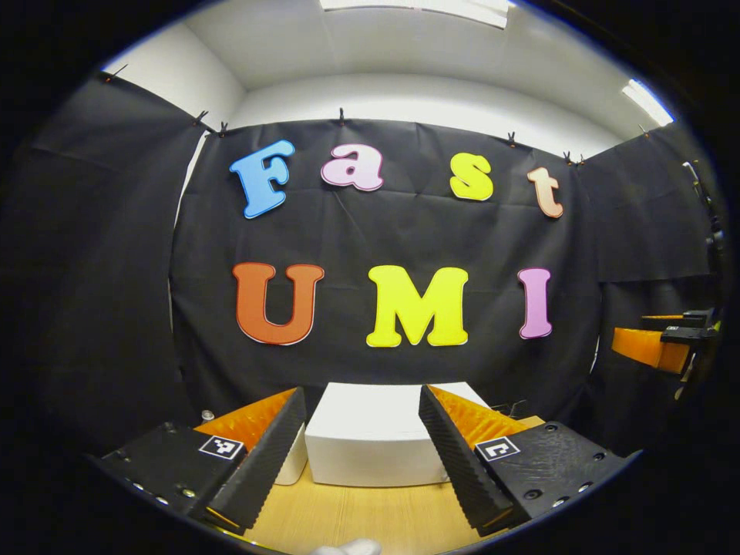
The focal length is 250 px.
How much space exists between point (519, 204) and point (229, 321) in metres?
1.16

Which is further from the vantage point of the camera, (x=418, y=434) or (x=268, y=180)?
(x=268, y=180)

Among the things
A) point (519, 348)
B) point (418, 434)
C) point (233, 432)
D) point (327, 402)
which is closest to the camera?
point (233, 432)

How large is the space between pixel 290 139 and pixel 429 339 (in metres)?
0.98

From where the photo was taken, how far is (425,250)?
0.79 meters

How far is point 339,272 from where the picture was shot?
2.484 feet

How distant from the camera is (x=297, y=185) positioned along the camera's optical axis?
77.2 centimetres

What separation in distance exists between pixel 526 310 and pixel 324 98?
1311mm

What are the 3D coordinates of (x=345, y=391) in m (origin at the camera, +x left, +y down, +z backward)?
(0.060, 0.319, -0.544)

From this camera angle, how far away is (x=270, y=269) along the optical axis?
72.8cm

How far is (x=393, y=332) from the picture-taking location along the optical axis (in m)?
0.75

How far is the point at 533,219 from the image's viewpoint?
791mm

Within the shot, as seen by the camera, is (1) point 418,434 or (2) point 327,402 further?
(2) point 327,402

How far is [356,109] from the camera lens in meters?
0.82

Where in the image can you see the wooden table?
(371,516)

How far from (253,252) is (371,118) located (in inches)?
30.18

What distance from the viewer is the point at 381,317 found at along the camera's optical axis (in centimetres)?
75.0

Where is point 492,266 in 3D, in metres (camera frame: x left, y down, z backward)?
(-0.432, -0.046, -0.794)
